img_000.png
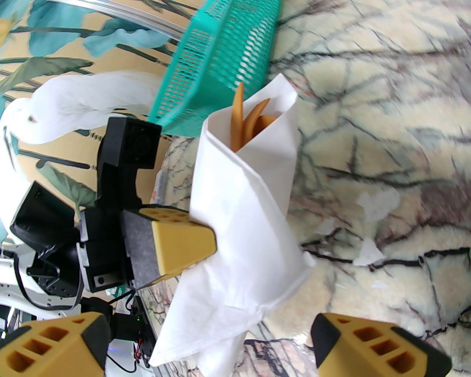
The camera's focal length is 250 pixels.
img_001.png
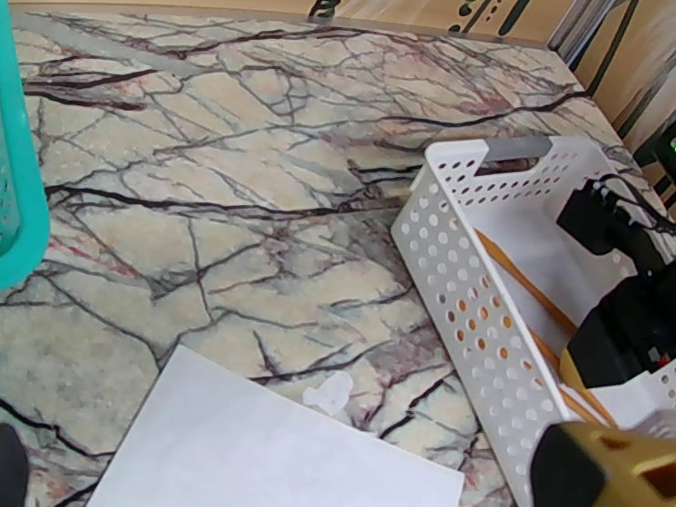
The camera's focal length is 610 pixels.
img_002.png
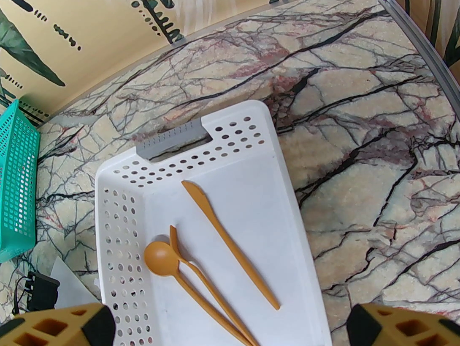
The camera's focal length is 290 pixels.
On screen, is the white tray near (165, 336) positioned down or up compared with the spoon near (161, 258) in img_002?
down

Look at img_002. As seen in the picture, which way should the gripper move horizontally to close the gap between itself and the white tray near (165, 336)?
left

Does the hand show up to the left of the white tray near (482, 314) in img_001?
Yep.

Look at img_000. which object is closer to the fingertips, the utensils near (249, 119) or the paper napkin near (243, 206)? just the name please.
paper napkin

